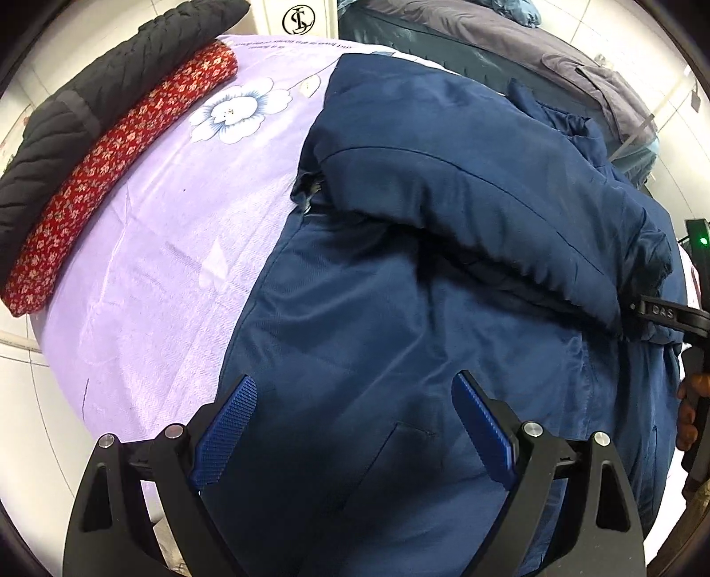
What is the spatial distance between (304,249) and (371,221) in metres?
0.047

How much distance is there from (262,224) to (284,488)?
20.0cm

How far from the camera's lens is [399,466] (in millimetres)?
141

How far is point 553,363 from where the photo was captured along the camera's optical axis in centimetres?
16.5

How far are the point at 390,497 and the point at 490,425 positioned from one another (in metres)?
0.104

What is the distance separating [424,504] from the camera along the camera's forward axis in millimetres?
133

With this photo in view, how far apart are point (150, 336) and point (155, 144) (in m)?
0.265

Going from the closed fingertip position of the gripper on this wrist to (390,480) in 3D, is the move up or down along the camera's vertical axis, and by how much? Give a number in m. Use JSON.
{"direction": "down", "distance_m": 0.077}

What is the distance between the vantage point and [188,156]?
9.56 inches

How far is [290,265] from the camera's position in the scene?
17.0cm

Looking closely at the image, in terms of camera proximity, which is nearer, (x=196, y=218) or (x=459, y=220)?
(x=459, y=220)

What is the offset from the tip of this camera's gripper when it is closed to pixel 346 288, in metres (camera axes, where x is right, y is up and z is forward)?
(-0.004, 0.040, 0.038)

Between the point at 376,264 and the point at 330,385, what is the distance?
0.080 m

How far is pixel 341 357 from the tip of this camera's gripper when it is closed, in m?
0.029

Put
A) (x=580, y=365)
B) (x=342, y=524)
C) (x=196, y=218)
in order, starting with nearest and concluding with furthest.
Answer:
(x=342, y=524), (x=580, y=365), (x=196, y=218)

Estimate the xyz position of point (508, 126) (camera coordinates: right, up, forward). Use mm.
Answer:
(108, 118, 139)

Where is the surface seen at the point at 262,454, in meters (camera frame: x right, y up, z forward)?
(-0.055, -0.094, 0.138)

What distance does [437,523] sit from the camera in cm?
12.8

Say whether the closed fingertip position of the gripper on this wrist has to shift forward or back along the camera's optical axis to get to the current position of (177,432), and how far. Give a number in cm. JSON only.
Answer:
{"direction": "back", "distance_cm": 6.5}

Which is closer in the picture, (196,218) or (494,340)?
(494,340)

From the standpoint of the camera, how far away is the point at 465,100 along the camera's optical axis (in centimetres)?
14.7

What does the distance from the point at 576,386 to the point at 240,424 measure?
0.239 meters

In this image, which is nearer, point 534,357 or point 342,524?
point 342,524

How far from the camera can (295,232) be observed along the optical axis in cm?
17.7

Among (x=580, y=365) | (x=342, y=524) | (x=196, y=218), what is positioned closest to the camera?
(x=342, y=524)

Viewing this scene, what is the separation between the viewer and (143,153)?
9.73 inches

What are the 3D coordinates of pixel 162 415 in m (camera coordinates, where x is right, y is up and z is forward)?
(-0.157, -0.097, 0.168)
